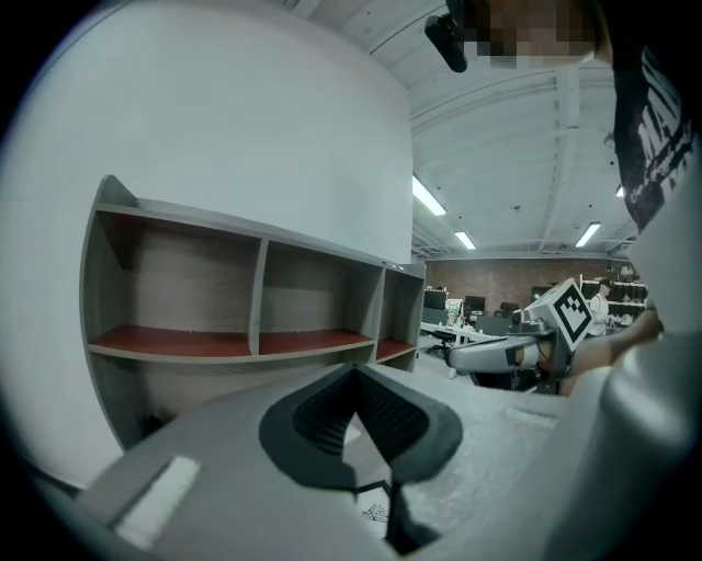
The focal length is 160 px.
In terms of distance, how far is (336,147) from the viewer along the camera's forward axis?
18.37 inches

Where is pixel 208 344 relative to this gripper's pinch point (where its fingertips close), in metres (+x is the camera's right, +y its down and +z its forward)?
(-0.274, 0.062, 0.127)

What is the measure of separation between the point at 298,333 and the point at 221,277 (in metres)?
0.232

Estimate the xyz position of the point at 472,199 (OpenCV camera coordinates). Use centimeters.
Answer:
(198.7, -137.9, 223.5)

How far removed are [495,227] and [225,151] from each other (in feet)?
14.472

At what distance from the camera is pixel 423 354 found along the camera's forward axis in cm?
305.3

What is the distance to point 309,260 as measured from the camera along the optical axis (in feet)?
1.460

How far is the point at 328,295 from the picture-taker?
1.603ft

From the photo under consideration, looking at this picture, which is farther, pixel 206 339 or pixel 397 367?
pixel 397 367

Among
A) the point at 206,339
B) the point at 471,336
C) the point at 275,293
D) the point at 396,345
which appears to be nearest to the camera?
the point at 206,339

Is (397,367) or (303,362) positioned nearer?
(303,362)

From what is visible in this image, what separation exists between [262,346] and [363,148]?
737 mm

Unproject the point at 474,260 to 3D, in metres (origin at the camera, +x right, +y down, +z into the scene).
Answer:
(3.678, -0.674, 4.329)

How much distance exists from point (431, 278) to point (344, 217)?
5236 mm

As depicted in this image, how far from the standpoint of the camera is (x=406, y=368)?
2.014 feet

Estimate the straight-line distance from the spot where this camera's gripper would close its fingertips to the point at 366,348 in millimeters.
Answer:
375

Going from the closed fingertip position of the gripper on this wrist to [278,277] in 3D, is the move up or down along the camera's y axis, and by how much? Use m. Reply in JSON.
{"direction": "up", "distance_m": 0.065}

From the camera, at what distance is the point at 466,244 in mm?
3380

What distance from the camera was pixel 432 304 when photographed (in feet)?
8.110

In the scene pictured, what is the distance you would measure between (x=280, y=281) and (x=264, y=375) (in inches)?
9.96

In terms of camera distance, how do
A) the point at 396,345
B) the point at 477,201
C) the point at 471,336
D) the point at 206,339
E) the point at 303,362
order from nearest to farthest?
1. the point at 206,339
2. the point at 303,362
3. the point at 396,345
4. the point at 471,336
5. the point at 477,201

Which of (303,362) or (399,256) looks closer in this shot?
(303,362)

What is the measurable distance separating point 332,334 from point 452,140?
7.232ft

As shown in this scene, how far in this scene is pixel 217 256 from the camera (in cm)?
29.7

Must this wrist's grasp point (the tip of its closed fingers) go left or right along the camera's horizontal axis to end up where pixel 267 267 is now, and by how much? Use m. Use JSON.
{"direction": "left", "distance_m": 0.216}

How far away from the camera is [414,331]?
2.008 ft

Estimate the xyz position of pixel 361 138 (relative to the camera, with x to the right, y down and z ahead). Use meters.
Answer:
(0.034, -0.573, 0.534)
